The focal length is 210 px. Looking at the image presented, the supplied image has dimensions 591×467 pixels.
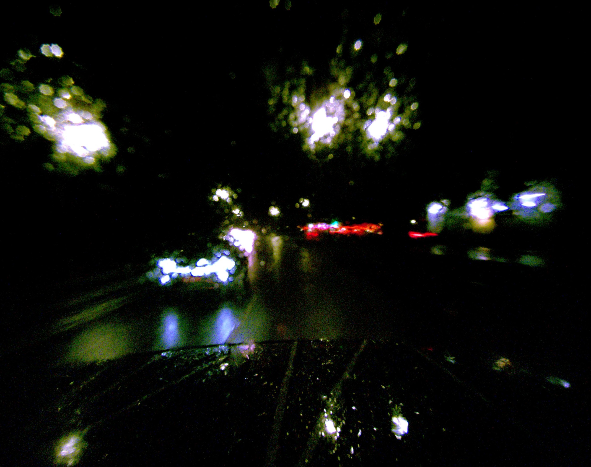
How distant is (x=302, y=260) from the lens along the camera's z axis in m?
12.2

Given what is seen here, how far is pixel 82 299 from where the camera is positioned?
241 inches

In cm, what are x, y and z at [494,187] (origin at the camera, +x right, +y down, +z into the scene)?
(1398, -339, 1465)

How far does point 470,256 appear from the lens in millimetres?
11278

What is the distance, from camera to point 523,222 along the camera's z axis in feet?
83.9

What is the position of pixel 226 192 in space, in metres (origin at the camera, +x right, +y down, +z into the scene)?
(-10.75, -6.67, 31.82)

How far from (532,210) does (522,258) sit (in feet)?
75.5

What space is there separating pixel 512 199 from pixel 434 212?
10.8 metres

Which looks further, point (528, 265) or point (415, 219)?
point (415, 219)

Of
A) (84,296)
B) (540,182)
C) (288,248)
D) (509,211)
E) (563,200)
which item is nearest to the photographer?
(84,296)

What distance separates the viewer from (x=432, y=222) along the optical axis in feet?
120

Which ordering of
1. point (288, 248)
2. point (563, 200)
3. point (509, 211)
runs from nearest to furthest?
point (288, 248) < point (563, 200) < point (509, 211)

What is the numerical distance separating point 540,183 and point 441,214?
26.9 meters

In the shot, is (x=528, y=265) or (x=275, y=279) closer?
(x=275, y=279)

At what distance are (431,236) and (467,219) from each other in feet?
74.6

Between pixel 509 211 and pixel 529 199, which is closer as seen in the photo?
pixel 529 199

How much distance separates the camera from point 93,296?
6.40 meters

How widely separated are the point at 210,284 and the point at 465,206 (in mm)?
40307

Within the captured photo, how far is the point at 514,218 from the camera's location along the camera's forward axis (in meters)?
26.6

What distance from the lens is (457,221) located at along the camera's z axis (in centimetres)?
3446

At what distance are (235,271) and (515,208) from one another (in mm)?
36160

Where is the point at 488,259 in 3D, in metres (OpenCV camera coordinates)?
(9.40, 1.17, 10.20)

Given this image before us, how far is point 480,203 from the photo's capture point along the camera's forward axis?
29.9 metres
